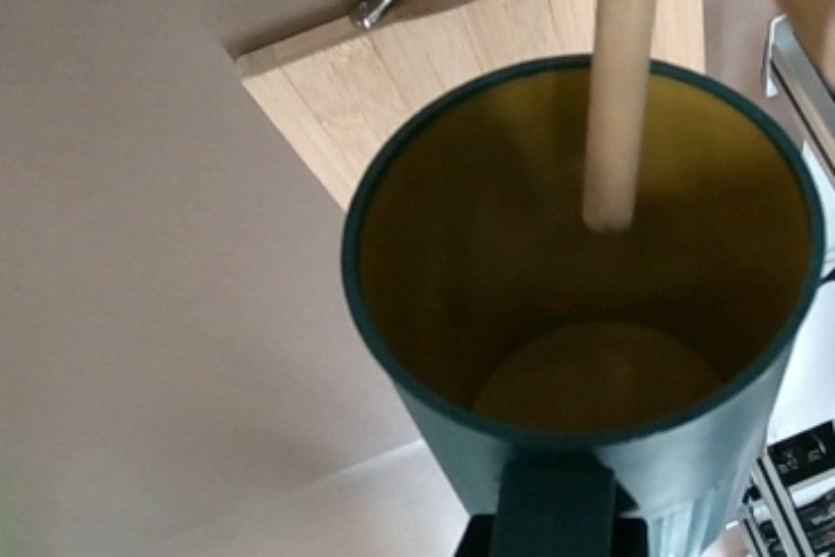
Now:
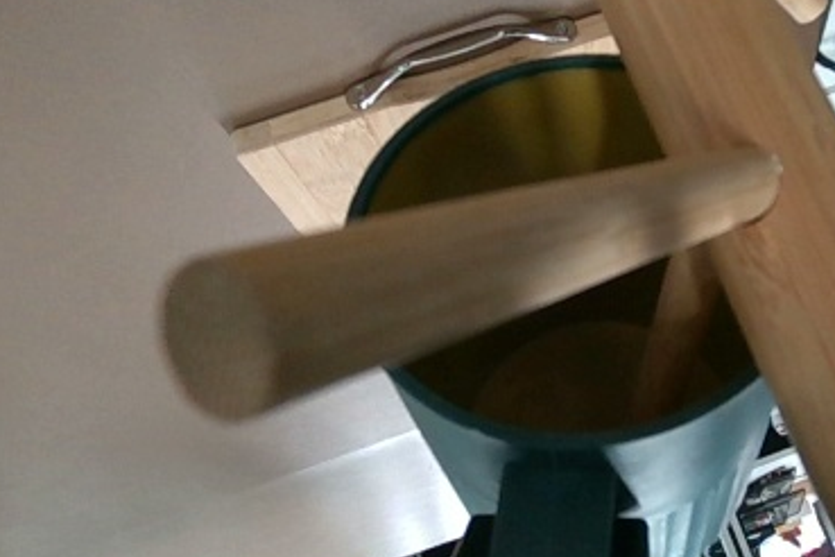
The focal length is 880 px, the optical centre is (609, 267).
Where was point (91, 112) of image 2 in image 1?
[93, 33]
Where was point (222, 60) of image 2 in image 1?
out of view
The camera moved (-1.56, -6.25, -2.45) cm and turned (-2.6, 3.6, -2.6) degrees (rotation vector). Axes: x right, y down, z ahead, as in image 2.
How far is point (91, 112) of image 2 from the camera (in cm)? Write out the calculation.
In image 1: (93, 33)
Lens distortion: small
Without the rotation = (93, 33) rotated by (2.6, -3.6, 2.6) degrees = (21, -47)
Parallax in y = -47 - 112 = -159 px
Pixels from centre = -47 - 267 = -314 px
Depth = (focal length × move down - pixels from centre × move ahead) / parallax = (880 × (-6.25) - (-314) × (-2.45)) / (-159) = (-5500 - 769.3) / (-159) = -6269.3 / (-159) = 39.4 cm
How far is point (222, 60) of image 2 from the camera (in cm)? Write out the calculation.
In image 1: out of view, so can't triangulate
Depth by eye ≈ 39.0 cm
